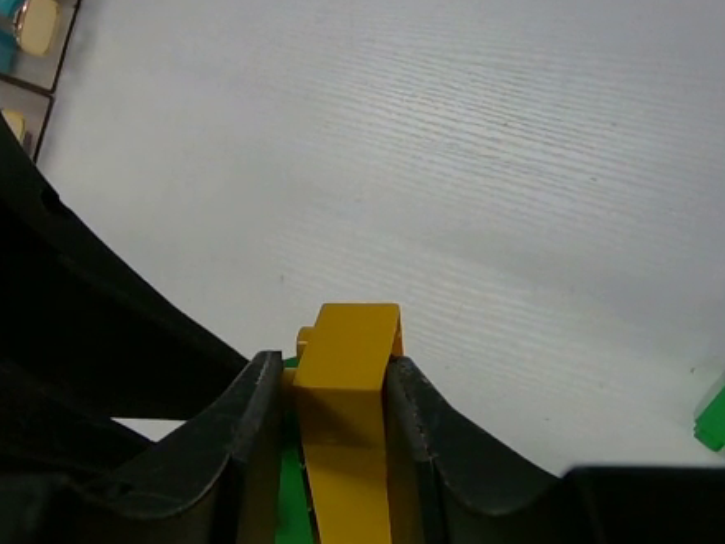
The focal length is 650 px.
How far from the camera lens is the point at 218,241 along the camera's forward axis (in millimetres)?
380

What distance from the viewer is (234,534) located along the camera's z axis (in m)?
0.08

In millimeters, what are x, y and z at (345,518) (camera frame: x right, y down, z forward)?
(-4, 58, 151)

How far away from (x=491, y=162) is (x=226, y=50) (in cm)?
18.3

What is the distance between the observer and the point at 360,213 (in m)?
0.34

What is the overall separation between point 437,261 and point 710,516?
28.9 cm

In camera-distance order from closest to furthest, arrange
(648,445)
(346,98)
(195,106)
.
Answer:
(648,445) < (346,98) < (195,106)

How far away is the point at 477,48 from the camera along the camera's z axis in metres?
0.32

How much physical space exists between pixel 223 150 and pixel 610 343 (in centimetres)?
23.9

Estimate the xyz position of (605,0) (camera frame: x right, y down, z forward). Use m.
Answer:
(0.109, -0.122, 0.296)

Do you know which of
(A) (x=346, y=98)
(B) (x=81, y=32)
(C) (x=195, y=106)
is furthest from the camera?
(B) (x=81, y=32)

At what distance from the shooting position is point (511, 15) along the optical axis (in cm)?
31.5

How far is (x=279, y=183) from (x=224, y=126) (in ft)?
0.18

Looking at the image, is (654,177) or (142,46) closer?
(654,177)

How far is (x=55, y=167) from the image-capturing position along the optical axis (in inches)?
17.75

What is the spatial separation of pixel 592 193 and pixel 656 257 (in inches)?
1.53

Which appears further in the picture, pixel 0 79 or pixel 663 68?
pixel 0 79

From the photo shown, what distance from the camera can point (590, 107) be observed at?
0.967 ft

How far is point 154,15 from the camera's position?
0.42m

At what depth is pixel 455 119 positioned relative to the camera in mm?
322

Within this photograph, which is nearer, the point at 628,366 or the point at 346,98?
the point at 628,366

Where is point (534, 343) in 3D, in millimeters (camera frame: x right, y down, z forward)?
(78, 32, 297)

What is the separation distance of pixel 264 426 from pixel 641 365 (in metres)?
0.22
